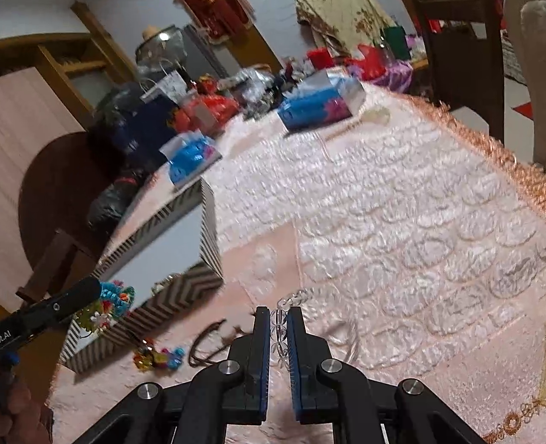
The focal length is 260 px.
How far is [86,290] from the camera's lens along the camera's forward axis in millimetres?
151

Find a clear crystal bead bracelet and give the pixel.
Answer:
[291,300]

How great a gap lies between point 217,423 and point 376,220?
19.7 cm

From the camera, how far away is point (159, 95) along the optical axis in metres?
0.84

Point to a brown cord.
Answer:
(206, 340)

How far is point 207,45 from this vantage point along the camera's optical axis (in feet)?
5.64

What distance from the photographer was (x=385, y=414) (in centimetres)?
5.6

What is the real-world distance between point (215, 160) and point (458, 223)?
1.709 feet

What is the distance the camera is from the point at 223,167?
52.2 centimetres

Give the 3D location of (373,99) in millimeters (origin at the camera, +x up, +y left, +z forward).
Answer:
(212, -169, 391)

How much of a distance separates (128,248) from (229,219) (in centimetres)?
24.7

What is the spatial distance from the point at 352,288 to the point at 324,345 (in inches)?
3.78

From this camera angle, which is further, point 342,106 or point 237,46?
point 237,46

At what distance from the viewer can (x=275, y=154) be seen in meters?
0.43

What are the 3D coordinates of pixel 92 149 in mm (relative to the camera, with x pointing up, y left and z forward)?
(503, 1163, 1365)

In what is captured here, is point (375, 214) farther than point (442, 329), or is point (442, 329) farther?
point (375, 214)

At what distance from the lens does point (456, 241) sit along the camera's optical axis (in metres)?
0.15

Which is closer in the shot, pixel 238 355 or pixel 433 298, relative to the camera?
pixel 238 355

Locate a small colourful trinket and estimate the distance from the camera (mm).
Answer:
(157, 357), 203 mm

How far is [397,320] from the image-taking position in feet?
0.46
